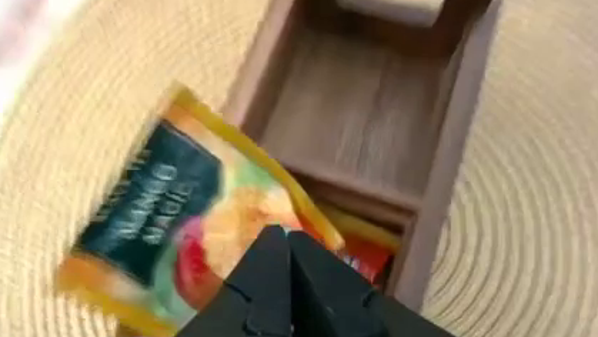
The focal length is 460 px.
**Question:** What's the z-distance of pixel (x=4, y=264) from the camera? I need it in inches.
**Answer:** 7.5 inches

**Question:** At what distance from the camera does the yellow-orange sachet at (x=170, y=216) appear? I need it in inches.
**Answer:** 5.1 inches

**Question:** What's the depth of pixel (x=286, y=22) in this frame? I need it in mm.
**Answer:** 172 millimetres

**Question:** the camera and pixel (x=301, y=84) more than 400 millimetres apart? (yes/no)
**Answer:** no

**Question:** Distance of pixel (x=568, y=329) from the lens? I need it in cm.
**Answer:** 18.0 centimetres

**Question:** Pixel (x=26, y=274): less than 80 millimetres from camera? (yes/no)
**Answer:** no

